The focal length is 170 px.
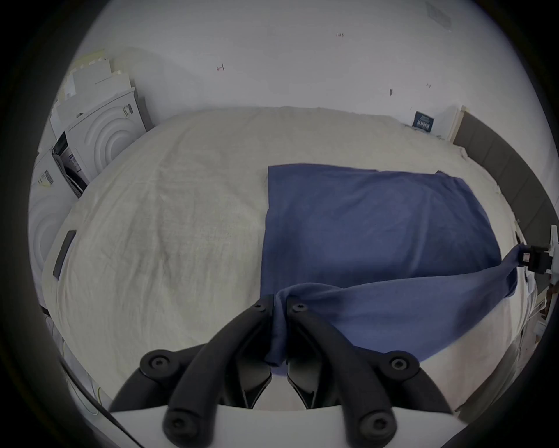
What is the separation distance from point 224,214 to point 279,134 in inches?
12.71

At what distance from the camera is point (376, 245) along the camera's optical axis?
0.712 ft

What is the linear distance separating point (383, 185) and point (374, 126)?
0.473 meters

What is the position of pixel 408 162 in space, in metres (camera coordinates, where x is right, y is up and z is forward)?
(0.383, 0.187, 0.375)

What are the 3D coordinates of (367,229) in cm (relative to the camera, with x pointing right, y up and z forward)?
(13.6, -0.7, 23.5)

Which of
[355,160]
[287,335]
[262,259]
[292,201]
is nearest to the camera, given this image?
[287,335]

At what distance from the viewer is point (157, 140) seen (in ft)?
1.691

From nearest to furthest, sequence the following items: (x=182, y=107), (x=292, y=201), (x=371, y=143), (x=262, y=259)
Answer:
(x=262, y=259), (x=292, y=201), (x=371, y=143), (x=182, y=107)

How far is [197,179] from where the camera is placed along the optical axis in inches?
12.39

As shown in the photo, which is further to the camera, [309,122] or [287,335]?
[309,122]

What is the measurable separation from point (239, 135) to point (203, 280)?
1.393 feet

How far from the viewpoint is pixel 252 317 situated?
0.261 ft

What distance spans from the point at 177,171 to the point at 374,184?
0.449m

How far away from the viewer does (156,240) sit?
226 mm

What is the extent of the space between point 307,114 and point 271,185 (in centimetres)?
53.8

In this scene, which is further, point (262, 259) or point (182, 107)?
point (182, 107)

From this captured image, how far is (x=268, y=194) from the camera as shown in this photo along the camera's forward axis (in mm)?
278

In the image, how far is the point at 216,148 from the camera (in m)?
0.399

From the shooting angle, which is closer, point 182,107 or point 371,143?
point 371,143

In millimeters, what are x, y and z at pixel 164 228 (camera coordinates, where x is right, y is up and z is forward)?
(-200, -7, 240)

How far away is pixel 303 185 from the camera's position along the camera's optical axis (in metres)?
0.292

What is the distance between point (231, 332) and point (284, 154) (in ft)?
1.206

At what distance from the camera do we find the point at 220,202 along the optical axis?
0.893ft
